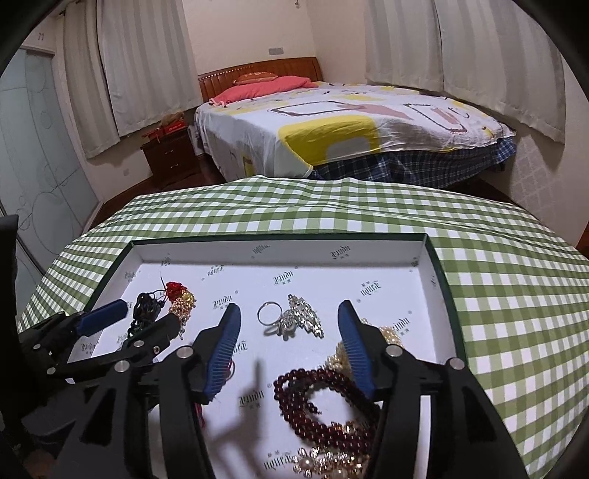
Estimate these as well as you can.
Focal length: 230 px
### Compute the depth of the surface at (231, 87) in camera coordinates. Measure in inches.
68.4 in

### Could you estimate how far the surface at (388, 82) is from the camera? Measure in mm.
1243 mm

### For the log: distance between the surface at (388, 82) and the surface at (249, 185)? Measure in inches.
67.7 in

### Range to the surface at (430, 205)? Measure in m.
0.276 m

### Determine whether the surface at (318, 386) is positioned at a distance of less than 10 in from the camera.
Yes

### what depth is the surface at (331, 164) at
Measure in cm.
39.9 cm

